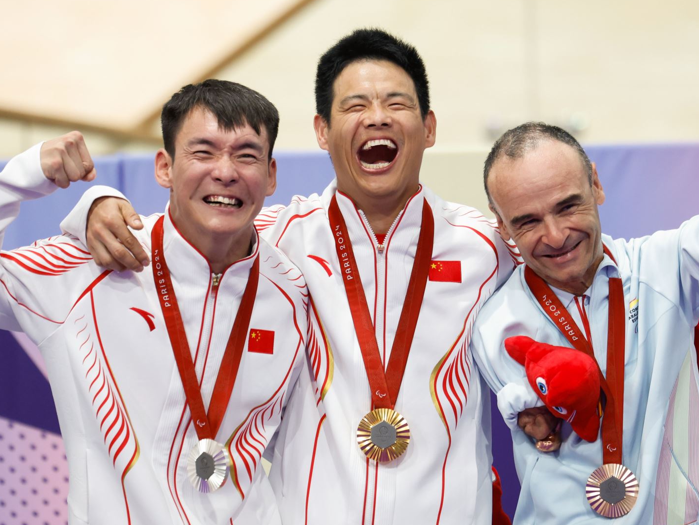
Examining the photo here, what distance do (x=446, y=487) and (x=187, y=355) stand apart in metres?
0.86

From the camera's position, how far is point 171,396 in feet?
15.2

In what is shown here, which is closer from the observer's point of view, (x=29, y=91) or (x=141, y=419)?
(x=141, y=419)

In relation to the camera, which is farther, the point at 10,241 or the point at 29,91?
the point at 29,91

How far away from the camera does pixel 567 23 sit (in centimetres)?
1294

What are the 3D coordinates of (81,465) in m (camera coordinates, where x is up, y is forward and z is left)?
(-0.57, 4.60, 0.76)

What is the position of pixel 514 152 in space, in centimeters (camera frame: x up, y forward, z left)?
(32, 472, -48)

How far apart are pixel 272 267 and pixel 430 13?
26.6 feet

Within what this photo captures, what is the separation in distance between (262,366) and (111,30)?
8049 millimetres

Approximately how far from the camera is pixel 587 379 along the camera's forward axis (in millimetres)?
4160

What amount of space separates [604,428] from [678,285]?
0.48 metres

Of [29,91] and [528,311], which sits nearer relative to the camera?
[528,311]

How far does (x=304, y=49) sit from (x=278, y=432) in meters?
7.64

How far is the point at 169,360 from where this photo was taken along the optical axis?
4676 mm

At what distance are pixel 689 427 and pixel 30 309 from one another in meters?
1.89

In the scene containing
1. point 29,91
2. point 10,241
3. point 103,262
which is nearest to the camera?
point 103,262

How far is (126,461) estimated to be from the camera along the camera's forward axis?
4.50 meters

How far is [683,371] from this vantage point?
4.68 metres

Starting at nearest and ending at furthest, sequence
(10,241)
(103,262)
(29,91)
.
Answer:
(103,262) → (10,241) → (29,91)

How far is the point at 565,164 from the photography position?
461 cm

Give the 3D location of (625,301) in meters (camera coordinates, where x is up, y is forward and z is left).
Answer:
(-0.11, 4.69, -0.79)

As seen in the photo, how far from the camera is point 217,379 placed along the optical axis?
474 centimetres

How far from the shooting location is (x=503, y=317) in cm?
479
